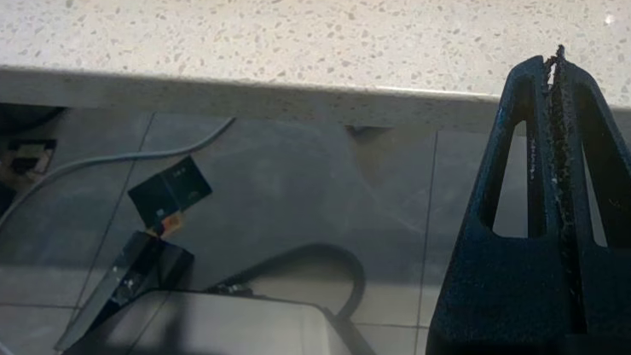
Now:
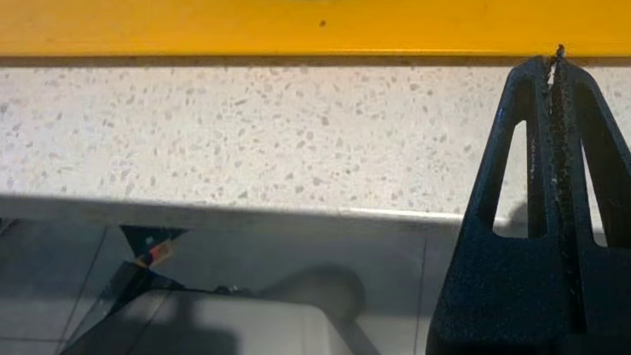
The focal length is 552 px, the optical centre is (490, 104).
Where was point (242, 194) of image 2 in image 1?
[281, 73]
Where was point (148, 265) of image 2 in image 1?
[160, 235]
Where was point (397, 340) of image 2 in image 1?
[400, 307]
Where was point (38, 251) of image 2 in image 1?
[53, 222]
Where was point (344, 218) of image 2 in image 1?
[370, 94]
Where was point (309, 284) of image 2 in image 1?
[316, 254]
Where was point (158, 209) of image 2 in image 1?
[206, 88]
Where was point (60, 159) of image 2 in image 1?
[120, 44]
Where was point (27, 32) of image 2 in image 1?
out of view
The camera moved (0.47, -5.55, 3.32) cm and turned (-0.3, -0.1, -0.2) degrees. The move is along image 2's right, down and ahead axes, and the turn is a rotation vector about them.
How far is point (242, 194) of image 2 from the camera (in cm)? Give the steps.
In image 1: (281, 73)
Lens distortion: small
With the camera's turn undone = (281, 73) rotated by (0.3, 0.1, 0.2) degrees = (282, 69)
Parallax in y = 69 - 194 = -125 px
Pixels from centre = 69 - 104 = -35 px
Depth = (focal length * move down - pixels from centre * move ahead) / parallax = (552 * (-5.55) - (-35) * 3.32) / (-125) = (-3063.6 - (-116.2)) / (-125) = -2947.4 / (-125) = 23.6 cm
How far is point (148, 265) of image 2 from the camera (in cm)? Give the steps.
In image 1: (160, 235)
Lens distortion: small
With the camera's turn undone = (160, 235) rotated by (0.3, 0.1, 0.2) degrees = (161, 231)
Parallax in y = 231 - 265 = -34 px
Pixels from centre = 231 - 104 = 127 px
Depth = (focal length * move down - pixels from centre * move ahead) / parallax = (552 * (-5.55) - 127 * 3.32) / (-34) = (-3063.6 - 421.64) / (-34) = -3485.24 / (-34) = 102.5 cm
